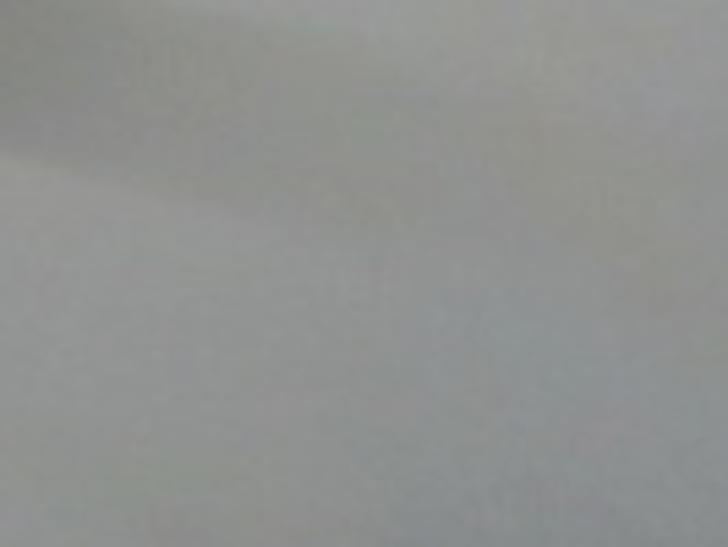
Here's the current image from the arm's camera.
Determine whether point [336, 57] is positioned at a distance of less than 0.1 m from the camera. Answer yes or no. No
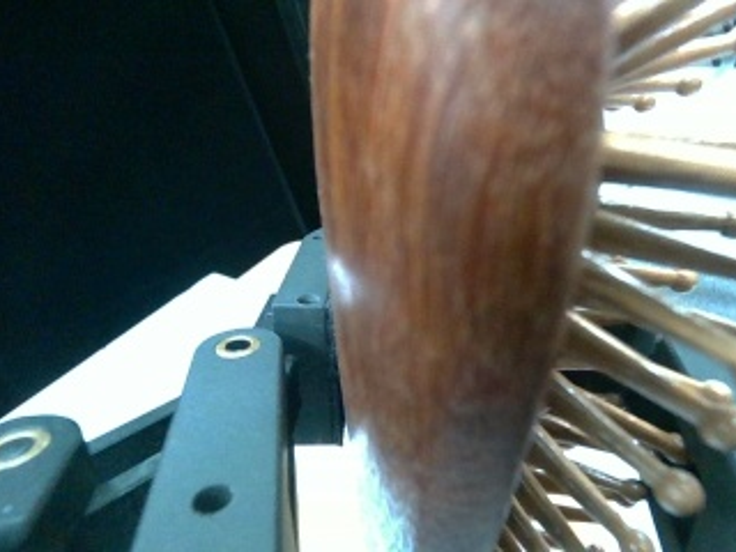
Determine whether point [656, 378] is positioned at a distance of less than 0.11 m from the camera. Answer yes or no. Yes
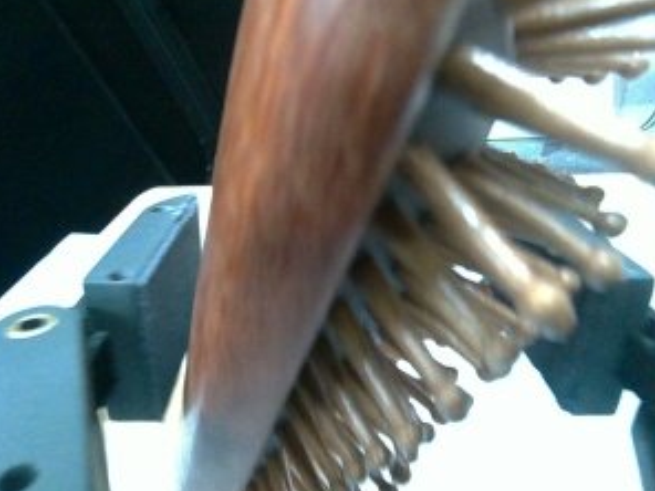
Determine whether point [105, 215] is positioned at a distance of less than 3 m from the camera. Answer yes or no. Yes
